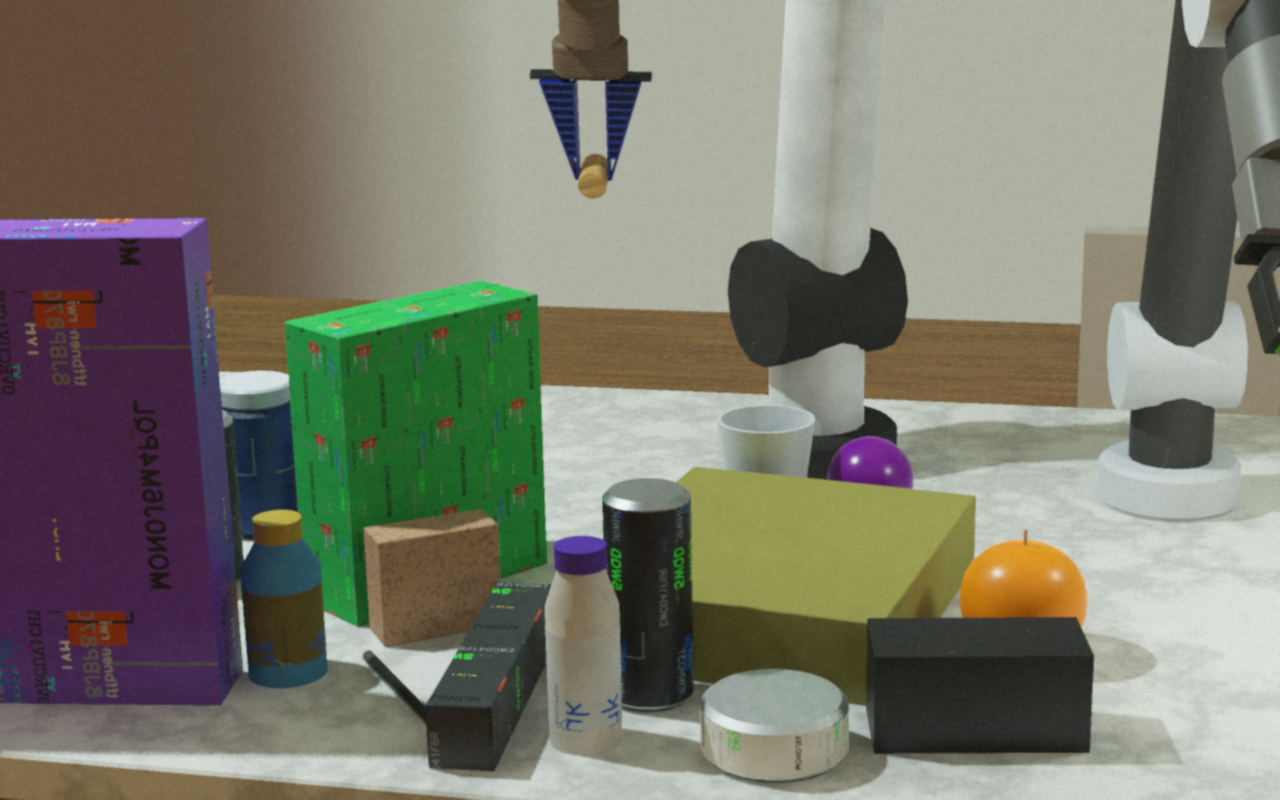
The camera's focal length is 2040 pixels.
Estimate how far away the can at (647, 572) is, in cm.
122.6
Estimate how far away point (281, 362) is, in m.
5.52
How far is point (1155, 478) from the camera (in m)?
1.52
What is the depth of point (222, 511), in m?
1.25
